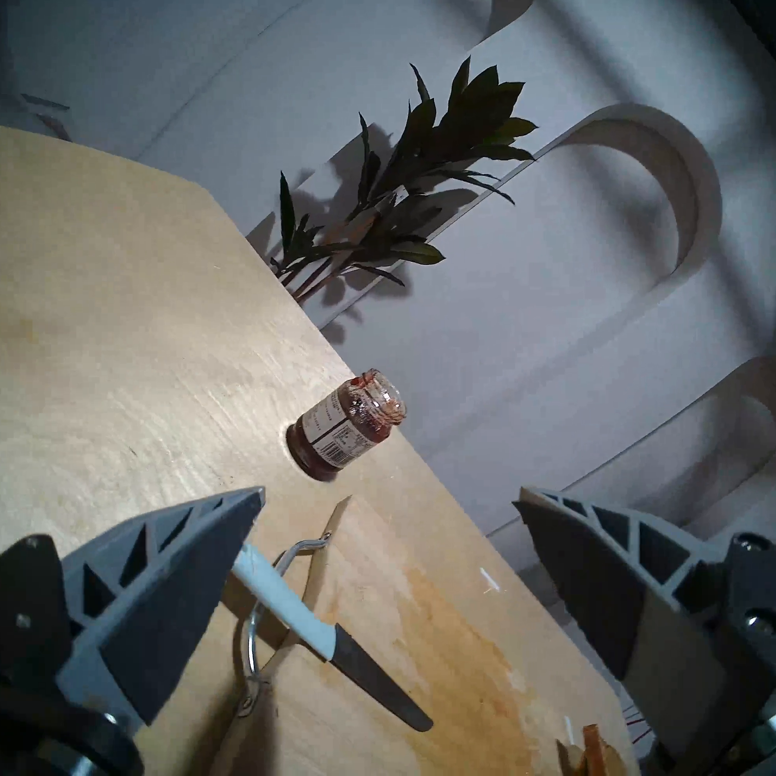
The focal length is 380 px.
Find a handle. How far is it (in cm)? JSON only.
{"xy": [253, 570], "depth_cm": 17.5}
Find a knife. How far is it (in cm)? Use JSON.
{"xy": [333, 642], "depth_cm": 19.0}
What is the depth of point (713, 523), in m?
1.82
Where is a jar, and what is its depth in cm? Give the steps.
Location: (354, 419)
Endpoints: (325, 397), (366, 451)
Size in the image = sqrt((366 - 325)^2 + (451 - 397)^2) = 68 px
Physical size ≈ 5.4 cm
Depth = focal length * physical size / size in the image = 380 * 5.4 / 68 = 30.2 cm
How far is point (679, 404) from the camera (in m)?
1.61
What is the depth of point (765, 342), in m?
1.50
